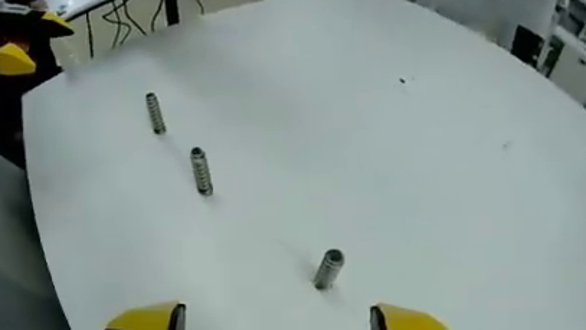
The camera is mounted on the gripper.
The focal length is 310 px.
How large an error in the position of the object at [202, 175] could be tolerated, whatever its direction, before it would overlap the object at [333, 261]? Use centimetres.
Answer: 14
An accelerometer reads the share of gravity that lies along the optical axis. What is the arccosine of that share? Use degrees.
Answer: 43
